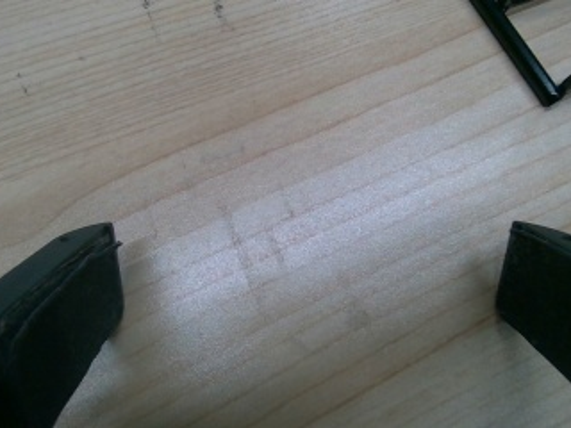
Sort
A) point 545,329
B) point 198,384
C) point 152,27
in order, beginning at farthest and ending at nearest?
point 152,27, point 198,384, point 545,329

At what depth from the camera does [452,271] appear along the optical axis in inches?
4.03

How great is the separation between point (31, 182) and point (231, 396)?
8.1cm

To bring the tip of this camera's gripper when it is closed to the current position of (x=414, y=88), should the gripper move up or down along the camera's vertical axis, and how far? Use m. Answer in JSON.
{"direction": "up", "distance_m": 0.045}

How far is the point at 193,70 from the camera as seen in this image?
4.61 inches

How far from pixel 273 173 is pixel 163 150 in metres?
0.033

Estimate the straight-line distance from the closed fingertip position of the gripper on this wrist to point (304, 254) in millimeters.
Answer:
11

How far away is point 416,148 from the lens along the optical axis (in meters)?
0.112

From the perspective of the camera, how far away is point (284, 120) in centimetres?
11.3

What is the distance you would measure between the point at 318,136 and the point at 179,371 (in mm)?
73

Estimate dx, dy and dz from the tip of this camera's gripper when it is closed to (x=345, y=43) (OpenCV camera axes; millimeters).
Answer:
(14, -61, 7)

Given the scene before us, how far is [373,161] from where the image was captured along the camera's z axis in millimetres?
110

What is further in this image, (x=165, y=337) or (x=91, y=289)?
(x=165, y=337)

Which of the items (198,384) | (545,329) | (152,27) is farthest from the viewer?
(152,27)

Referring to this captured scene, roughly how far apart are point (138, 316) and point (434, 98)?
0.104 meters

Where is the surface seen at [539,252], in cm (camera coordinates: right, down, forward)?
(4.5, 0.7, 7.1)

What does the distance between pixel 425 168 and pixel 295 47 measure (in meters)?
0.054

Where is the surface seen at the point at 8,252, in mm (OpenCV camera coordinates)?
(-75, 10, 101)

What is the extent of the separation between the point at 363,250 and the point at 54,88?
10.3 centimetres

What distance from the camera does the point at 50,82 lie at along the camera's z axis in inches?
4.51

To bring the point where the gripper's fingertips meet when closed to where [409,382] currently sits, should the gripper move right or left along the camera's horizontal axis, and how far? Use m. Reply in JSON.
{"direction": "right", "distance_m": 0.026}

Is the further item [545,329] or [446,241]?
[446,241]

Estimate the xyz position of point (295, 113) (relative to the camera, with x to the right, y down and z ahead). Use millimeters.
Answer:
(3, -30, 114)

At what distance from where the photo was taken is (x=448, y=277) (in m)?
0.102

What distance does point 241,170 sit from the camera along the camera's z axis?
0.357 ft

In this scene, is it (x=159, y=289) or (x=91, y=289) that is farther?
(x=159, y=289)

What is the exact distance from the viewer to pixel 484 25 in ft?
0.407
